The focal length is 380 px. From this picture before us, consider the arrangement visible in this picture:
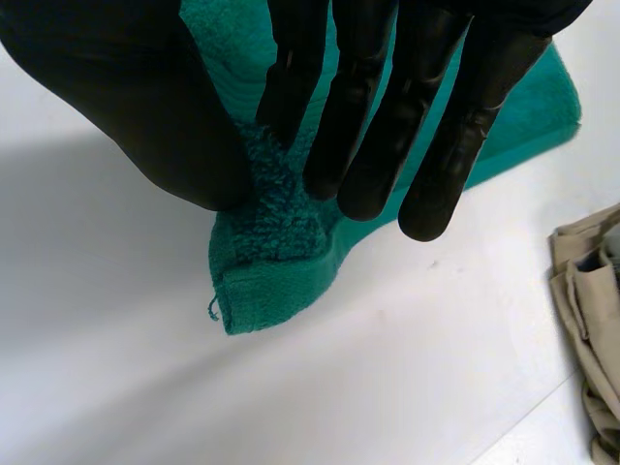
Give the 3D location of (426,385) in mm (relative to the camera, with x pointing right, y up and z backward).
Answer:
(78, -102, -248)

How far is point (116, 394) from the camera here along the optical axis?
18.1cm

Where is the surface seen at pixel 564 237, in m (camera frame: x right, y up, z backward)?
(0.207, -0.007, -0.303)

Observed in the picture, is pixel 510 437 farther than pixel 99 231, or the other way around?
pixel 510 437

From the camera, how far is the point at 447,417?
0.831ft

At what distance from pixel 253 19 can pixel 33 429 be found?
0.234 m

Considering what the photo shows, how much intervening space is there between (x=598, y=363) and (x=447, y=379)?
128mm

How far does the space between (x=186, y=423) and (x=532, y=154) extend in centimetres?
32.7

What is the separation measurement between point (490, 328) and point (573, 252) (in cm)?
10.0

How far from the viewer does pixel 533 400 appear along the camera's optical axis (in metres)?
0.290

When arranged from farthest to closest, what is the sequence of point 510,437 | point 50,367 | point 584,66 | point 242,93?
point 584,66, point 510,437, point 242,93, point 50,367

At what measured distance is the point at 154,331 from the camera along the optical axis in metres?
0.189

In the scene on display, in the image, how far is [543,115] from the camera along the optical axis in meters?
0.336

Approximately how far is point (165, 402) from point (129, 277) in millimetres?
65

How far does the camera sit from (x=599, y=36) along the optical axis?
15.75 inches

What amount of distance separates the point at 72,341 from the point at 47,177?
0.077 metres

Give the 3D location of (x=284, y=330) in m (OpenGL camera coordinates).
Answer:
(-0.012, -0.056, -0.212)

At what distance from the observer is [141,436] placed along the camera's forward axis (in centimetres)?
18.4

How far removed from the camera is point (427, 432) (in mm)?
246

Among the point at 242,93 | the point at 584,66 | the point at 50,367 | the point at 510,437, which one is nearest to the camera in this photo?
the point at 50,367

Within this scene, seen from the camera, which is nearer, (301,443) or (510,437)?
(301,443)

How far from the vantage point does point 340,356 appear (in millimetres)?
224

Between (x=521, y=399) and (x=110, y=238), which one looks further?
(x=521, y=399)
